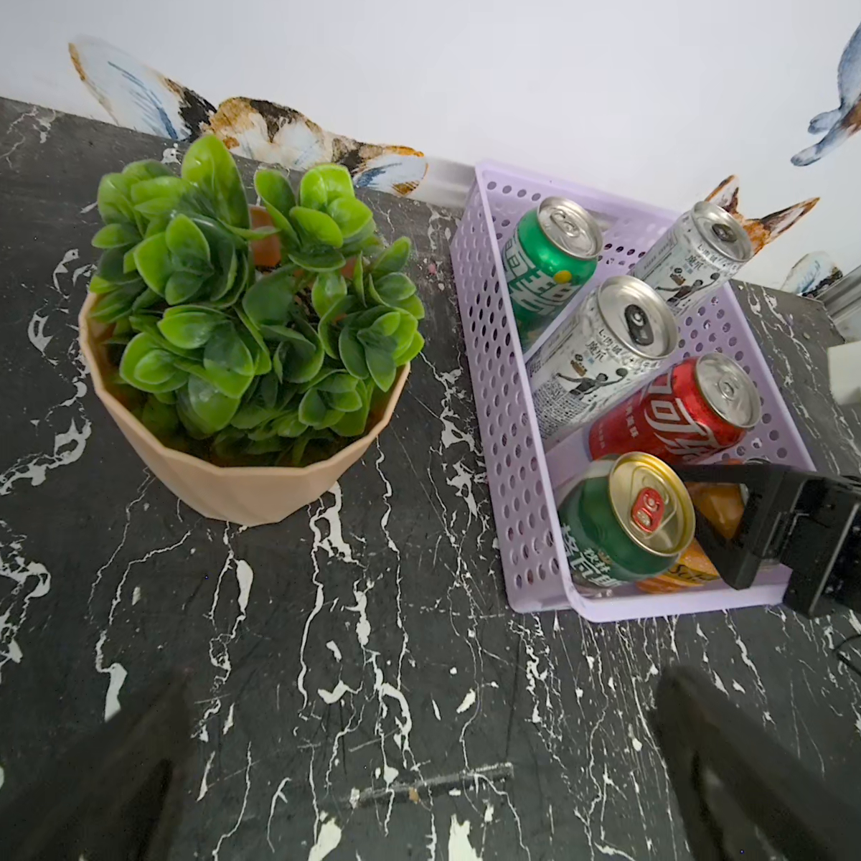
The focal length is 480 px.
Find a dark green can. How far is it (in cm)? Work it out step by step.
Pixel: (626, 512)
Edges: (562, 533), (691, 502)
Span in the image = √((691 - 562)² + (533 - 502)²) = 133 px
Real span ≈ 7.2 cm
Distance from the camera = focal length · real span / span in the image = 480 · 7.2 / 133 = 26.0 cm
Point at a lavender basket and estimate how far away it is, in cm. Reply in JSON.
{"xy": [530, 473], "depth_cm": 30.0}
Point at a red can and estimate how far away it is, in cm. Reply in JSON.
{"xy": [693, 414], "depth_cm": 31.9}
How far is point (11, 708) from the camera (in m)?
0.223
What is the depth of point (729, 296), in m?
0.455
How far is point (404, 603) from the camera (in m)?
0.304
